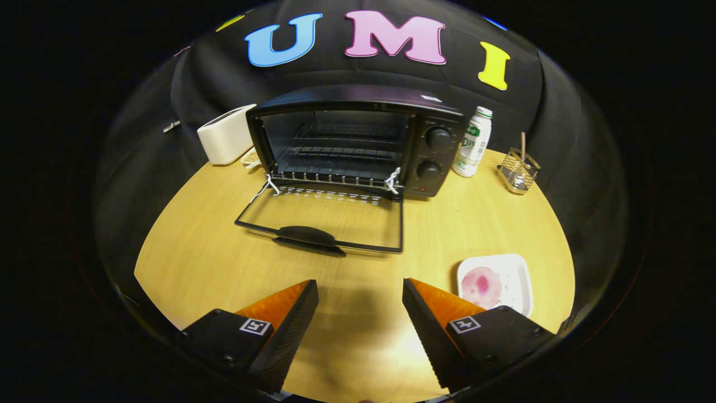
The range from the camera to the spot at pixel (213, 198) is 34.0 centimeters.
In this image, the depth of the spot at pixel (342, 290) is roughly 22.1 centimeters.
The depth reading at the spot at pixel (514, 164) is 36.5 centimeters.
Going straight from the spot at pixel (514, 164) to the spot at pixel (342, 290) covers 54.3 centimeters.
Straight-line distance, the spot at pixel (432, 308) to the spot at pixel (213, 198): 48.9 centimeters.
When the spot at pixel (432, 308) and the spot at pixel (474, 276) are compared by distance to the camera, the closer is the spot at pixel (432, 308).
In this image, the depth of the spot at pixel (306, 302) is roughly 10.8 centimeters.
